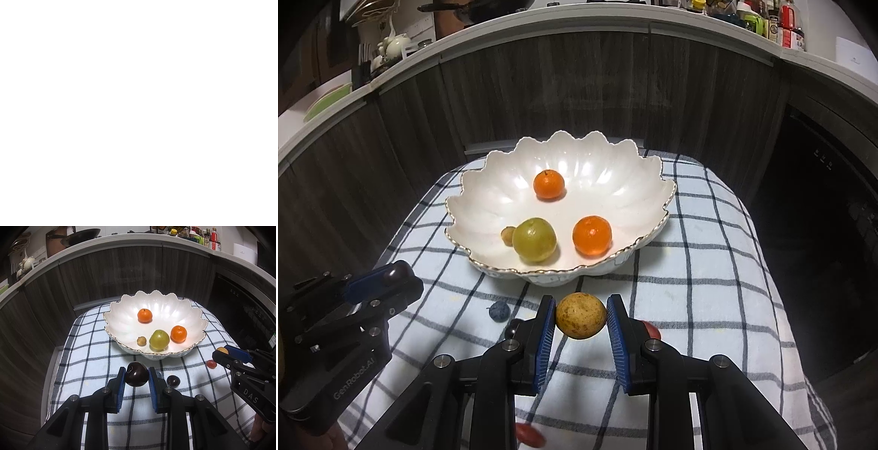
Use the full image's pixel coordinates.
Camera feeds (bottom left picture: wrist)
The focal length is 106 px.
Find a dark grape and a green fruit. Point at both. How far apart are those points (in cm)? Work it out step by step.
Dark grape: at (173, 380), depth ≈ 19.0 cm
Green fruit: at (158, 339), depth ≈ 23.2 cm
Gap in the image plane ≈ 8.4 cm
Depth gap = 23.2 - 19.0 = 4.2 cm
Distance = sqrt(gap in the image plane^2 + depth gap^2) = sqrt(8.4^2 + 4.2^2) = 9.4 cm
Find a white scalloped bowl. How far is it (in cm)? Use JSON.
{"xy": [198, 322], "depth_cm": 26.7}
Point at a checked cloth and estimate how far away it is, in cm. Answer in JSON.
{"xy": [89, 356], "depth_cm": 26.0}
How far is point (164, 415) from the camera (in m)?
0.161
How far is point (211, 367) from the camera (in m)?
0.215
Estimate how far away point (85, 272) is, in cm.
44.3
